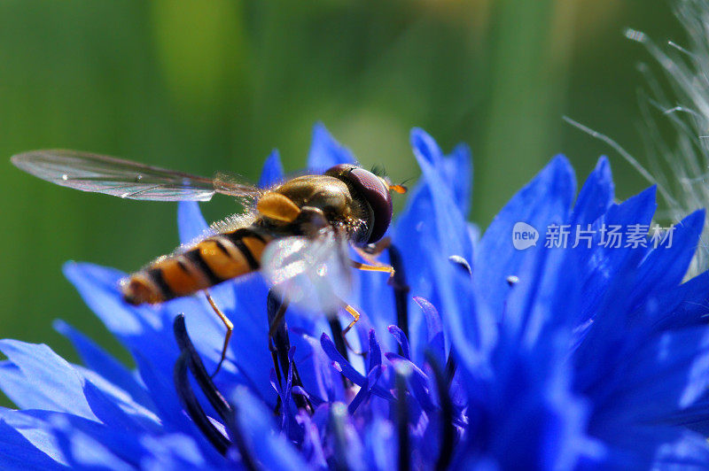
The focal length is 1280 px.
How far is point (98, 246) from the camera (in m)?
0.060
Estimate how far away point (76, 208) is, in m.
0.060
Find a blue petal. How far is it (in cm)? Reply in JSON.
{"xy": [532, 212], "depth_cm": 4.2}
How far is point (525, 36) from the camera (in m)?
0.054
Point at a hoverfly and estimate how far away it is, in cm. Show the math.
Position in the image: (245, 240)
Endpoints: (13, 163), (391, 269)
Apparent span = sqrt((391 - 13)^2 + (269 - 163)^2) = 393 px
Physical span: about 1.3 cm
Distance from the camera = focal length * physical span / apparent span = 1280 * 1.3 / 393 = 4.2 cm
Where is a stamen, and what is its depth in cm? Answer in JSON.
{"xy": [283, 348], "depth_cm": 4.2}
